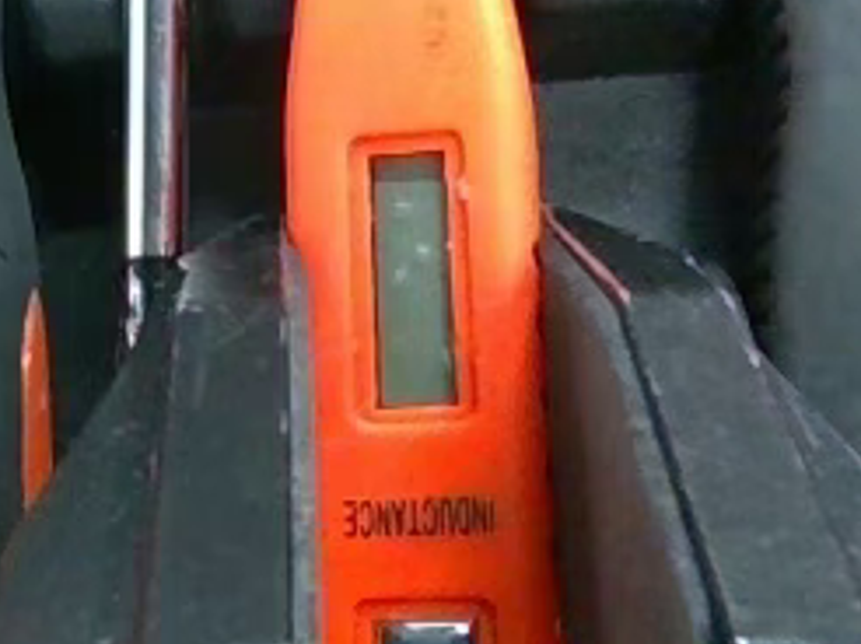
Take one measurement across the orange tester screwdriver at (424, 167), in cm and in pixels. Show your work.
Real size ~ 1.6 cm
Endpoints: (289, 172), (534, 163)
Size in pixels = sqrt((534 - 289)**2 + (172 - 163)**2) = 245 px
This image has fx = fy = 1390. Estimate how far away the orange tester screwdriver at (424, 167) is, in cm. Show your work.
Depth = focal length * real size / size in pixels = 1390 * 1.6 / 245 = 9.1 cm
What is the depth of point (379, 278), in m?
0.09
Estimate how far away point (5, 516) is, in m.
0.10
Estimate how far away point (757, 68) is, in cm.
10.3
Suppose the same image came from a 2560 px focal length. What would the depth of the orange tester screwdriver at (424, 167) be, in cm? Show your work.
Depth = focal length * real size / size in pixels = 2560 * 1.6 / 245 = 16.7 cm
